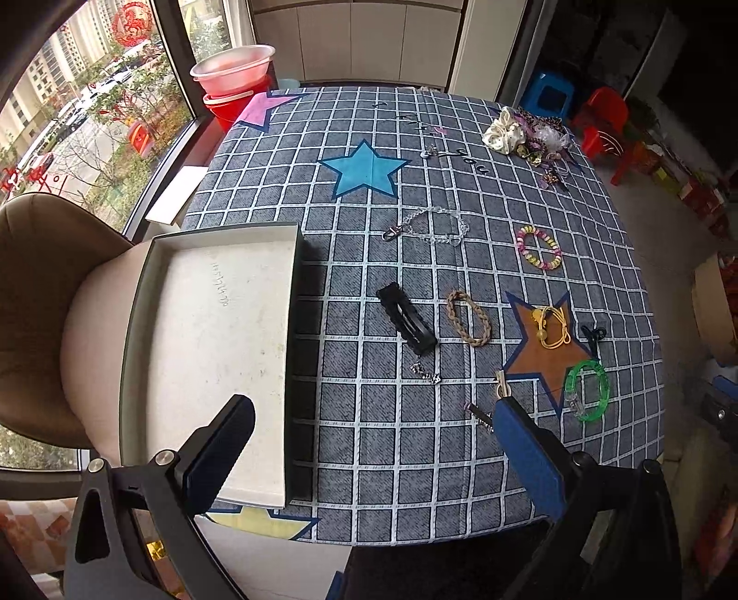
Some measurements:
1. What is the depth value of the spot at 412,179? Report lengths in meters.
0.368 meters or so.
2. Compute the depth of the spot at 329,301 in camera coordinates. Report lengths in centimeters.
Estimated at 30.3 centimeters.
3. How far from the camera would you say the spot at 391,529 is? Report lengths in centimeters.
I'd say 22.6 centimeters.
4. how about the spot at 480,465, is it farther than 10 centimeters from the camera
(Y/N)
Y.
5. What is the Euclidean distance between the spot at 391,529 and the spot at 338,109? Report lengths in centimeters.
Estimated: 63.8 centimeters.
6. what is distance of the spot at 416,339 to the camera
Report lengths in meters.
It's 0.286 meters away.
